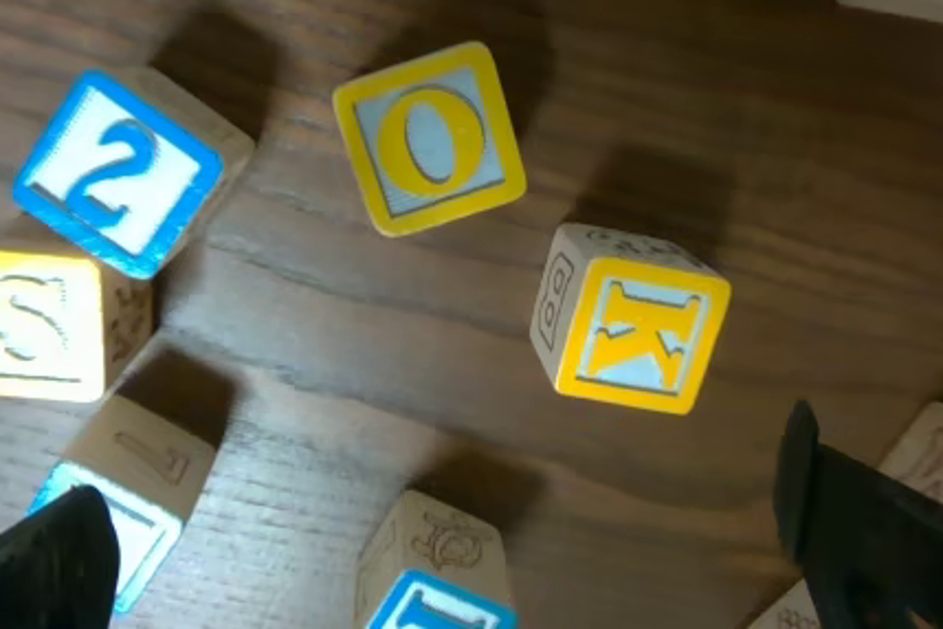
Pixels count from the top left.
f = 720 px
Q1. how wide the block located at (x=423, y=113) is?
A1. About 31 mm.

